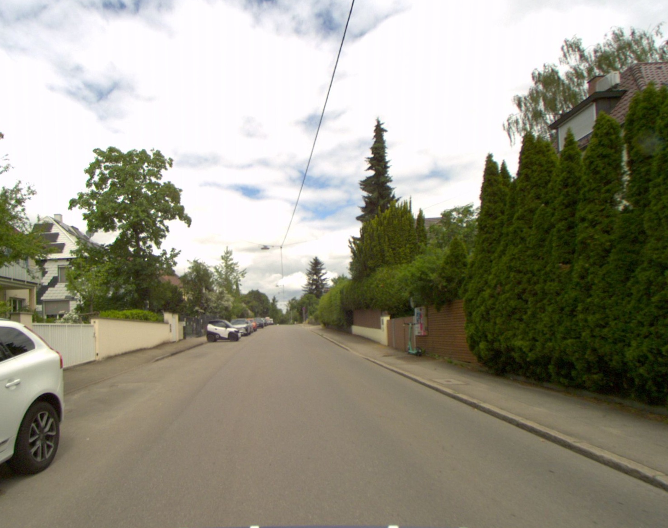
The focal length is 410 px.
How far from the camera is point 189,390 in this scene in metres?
9.16

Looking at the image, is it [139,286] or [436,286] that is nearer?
[436,286]

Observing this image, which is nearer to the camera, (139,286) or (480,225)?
(480,225)

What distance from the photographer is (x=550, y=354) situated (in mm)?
8298

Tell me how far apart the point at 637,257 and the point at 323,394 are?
5619mm

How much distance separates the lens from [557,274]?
8272mm

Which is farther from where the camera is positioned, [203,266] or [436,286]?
[203,266]

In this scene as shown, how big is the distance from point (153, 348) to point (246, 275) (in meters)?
33.3

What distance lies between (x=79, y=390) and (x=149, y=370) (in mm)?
3887

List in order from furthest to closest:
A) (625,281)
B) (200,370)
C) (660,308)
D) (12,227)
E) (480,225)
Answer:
(200,370), (480,225), (12,227), (625,281), (660,308)

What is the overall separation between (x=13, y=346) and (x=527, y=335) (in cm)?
887

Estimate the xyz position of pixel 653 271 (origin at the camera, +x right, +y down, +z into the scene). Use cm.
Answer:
(418, 18, 654)

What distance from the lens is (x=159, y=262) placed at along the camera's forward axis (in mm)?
23700

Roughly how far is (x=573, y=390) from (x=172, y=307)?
143 ft

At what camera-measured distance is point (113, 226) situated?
2562cm

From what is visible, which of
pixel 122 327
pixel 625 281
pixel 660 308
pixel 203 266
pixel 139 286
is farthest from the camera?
pixel 203 266

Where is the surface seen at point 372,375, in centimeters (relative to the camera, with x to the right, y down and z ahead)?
(99, 318, 1169)

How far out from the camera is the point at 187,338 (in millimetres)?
27776

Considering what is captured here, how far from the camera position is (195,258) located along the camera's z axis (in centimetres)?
4533

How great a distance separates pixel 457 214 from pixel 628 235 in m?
14.7

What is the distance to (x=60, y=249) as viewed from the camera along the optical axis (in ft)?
104

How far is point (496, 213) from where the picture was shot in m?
10.6

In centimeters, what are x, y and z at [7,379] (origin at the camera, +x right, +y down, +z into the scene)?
(-320, 110, 338)
